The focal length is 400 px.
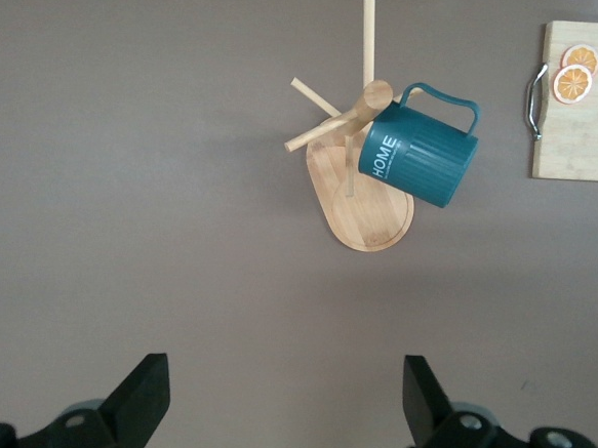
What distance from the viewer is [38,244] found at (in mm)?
624

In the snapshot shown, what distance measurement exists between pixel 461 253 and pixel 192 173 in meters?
0.445

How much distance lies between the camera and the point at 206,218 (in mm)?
624

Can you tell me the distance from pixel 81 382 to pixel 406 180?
60.4cm

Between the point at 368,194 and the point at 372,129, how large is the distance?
24.3 cm

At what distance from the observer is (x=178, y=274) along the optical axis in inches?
24.85

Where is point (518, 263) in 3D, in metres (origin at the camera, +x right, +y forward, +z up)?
(0.360, 0.638, -0.066)

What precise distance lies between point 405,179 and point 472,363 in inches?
16.87

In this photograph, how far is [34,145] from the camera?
61.0cm

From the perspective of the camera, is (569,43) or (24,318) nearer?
(569,43)

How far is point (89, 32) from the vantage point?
1.961ft

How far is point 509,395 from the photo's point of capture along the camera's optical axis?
657mm

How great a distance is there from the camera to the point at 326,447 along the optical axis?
662 mm

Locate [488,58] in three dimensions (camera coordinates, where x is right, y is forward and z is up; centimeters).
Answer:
(29.6, 61.0, 25.8)

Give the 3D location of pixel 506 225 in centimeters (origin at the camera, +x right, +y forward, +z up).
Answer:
(33.6, 63.2, -0.2)

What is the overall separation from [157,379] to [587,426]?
812 mm

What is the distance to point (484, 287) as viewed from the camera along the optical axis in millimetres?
640

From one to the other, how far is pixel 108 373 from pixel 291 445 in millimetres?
324

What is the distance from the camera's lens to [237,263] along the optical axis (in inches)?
24.85
